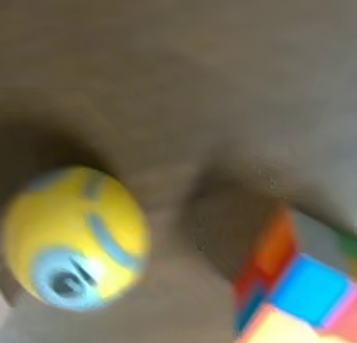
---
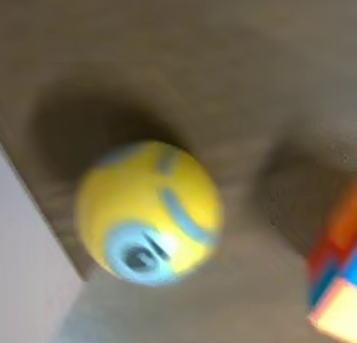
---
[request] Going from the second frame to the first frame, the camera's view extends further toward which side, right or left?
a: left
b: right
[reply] b: right
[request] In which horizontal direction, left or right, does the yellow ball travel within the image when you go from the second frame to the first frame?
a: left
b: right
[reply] a: left
